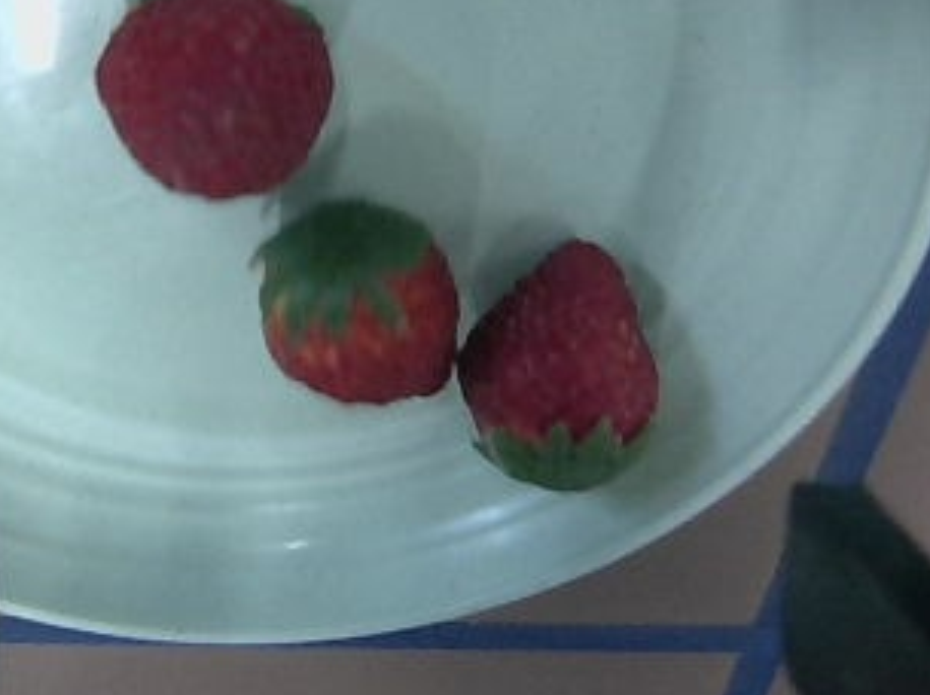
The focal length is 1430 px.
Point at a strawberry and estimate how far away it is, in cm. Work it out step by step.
Position in the image: (214, 74)
Opposite edges: (139, 158), (299, 9)
Apparent span = sqrt((299 - 139)**2 + (158 - 9)**2) = 219 px
True span ~ 2.9 cm
Depth = focal length * true span / apparent span = 1430 * 2.9 / 219 = 18.9 cm
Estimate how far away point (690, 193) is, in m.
0.220
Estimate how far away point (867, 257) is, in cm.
21.2
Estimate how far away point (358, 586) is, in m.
0.260
